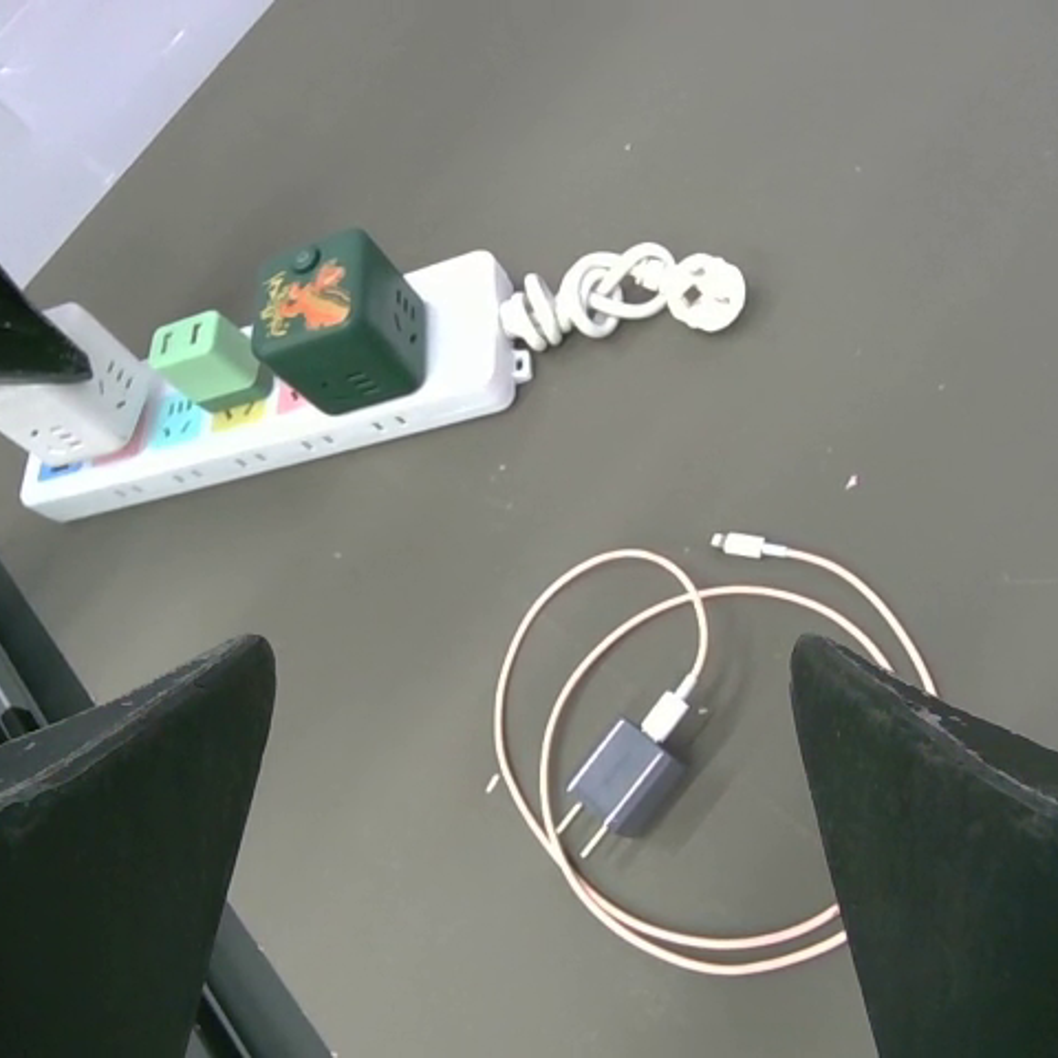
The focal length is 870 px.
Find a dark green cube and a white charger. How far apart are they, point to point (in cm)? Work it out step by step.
Dark green cube: at (340, 320), depth ≈ 35.7 cm
White charger: at (60, 424), depth ≈ 44.3 cm
Gap in the image plane ≈ 17.0 cm
Depth gap = 44.3 - 35.7 = 8.6 cm
Distance = sqrt(gap in the image plane^2 + depth gap^2) = sqrt(17.0^2 + 8.6^2) = 19.1 cm
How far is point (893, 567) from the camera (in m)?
0.32
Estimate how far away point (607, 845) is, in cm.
32.2
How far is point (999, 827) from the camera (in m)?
0.08
